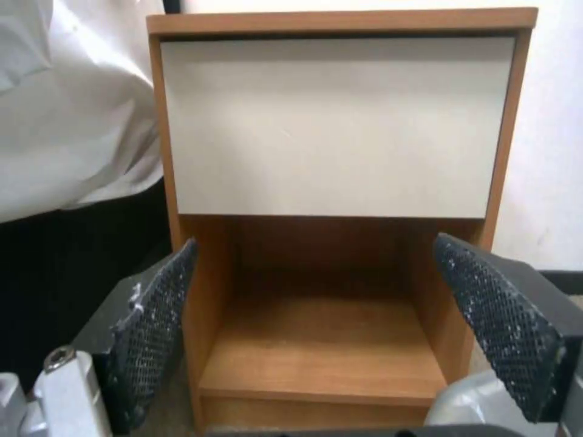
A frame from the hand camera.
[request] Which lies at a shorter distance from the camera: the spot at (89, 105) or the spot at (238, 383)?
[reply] the spot at (89, 105)
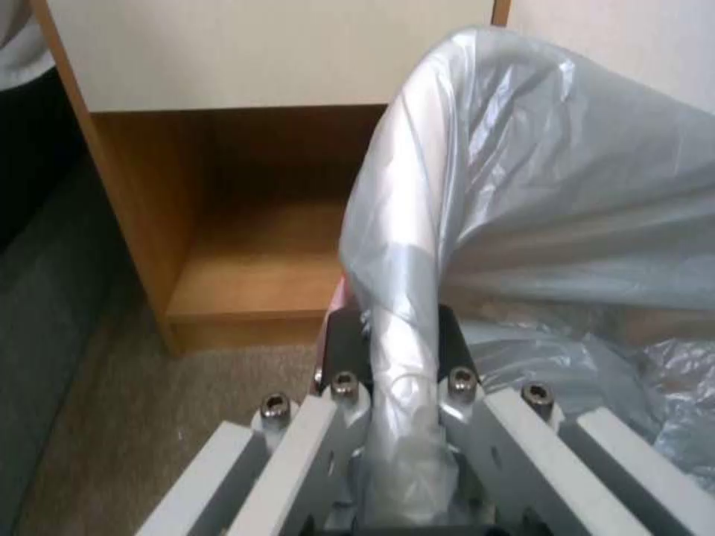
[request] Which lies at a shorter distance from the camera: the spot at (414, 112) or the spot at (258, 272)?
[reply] the spot at (414, 112)
